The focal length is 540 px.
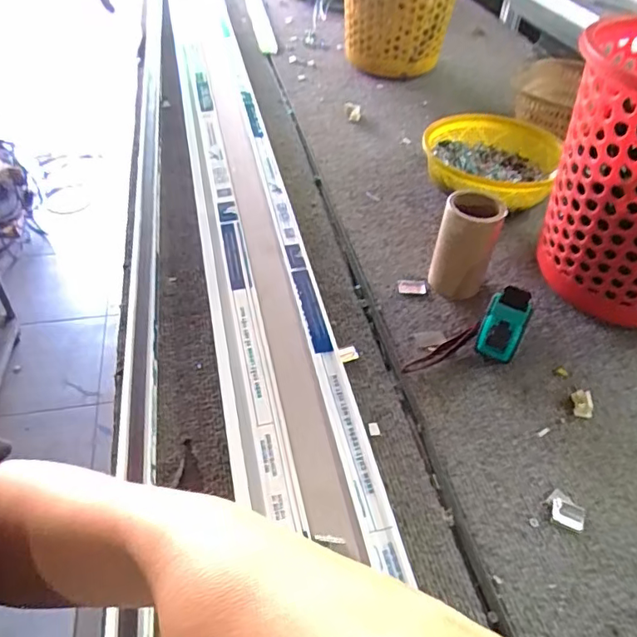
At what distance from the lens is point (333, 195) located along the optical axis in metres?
0.75

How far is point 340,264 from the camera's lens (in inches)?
25.36

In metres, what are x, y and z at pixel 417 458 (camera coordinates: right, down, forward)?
(0.083, 0.118, 0.456)

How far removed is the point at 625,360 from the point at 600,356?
0.079 feet

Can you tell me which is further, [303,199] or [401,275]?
[303,199]

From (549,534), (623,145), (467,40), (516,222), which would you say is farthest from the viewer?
(467,40)

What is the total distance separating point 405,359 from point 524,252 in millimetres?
257

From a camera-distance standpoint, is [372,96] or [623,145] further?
[372,96]

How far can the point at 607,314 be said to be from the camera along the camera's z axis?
0.57m

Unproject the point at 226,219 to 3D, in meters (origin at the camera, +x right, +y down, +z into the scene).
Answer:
(-0.113, -0.121, 0.666)

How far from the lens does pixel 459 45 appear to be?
1.31 meters

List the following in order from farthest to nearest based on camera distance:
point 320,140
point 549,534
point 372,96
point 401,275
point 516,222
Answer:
1. point 372,96
2. point 320,140
3. point 516,222
4. point 401,275
5. point 549,534

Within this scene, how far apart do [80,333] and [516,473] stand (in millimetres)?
2014

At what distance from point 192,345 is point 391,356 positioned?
199mm

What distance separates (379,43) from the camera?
40.40 inches

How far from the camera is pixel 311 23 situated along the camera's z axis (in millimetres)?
1341

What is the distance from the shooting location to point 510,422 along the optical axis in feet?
1.59

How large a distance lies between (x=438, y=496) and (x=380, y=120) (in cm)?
69.7

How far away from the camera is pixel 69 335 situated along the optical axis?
2.12 meters

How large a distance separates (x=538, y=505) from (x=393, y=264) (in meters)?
0.32

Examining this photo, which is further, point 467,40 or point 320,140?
point 467,40

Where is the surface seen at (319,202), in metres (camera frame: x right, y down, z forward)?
(0.002, -0.159, 0.743)

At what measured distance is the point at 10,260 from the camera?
255.7cm
